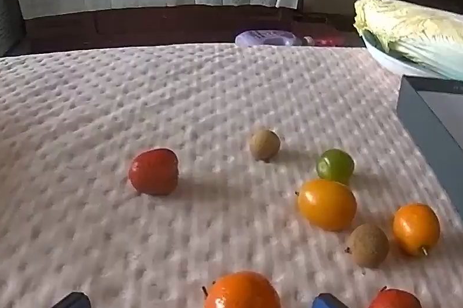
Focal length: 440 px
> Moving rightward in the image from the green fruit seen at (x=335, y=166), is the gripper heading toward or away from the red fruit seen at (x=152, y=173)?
away from
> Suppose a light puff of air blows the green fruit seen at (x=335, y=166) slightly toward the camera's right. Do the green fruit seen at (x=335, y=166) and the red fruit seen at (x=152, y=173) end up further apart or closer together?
further apart
